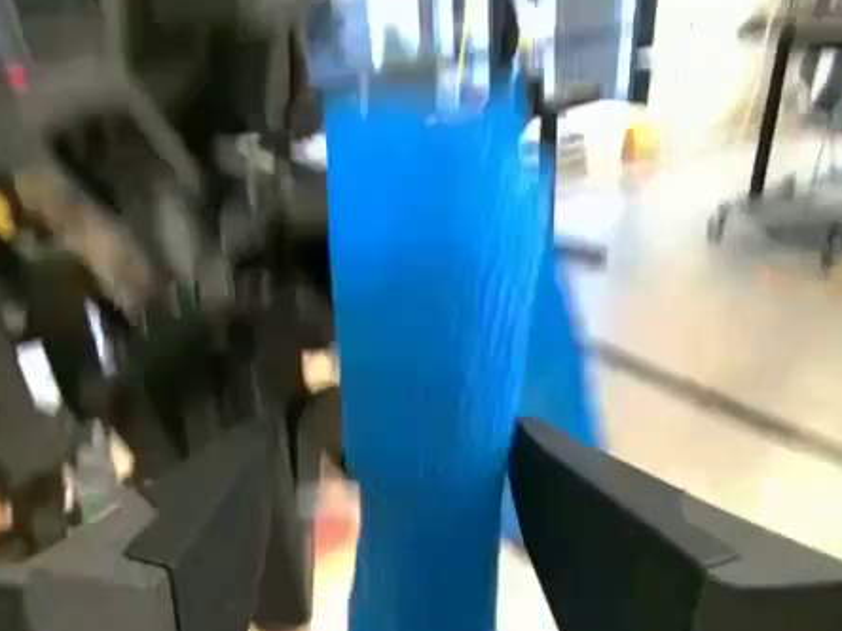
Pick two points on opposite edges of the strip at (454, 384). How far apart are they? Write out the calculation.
True size ≈ 2.7 cm
Edges: (344, 389), (522, 381)
Size in pixels = √((522 − 344)² + (389 − 381)²) = 178 px
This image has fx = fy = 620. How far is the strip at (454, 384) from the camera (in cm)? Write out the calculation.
Distance from the camera = focal length × true size / size in pixels = 620 × 2.7 / 178 = 9.4 cm
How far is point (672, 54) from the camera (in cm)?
391.5
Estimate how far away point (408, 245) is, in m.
0.086
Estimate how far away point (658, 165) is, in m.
4.557
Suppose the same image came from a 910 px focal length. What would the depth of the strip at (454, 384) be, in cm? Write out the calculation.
Distance from the camera = focal length × true size / size in pixels = 910 × 2.7 / 178 = 13.8 cm
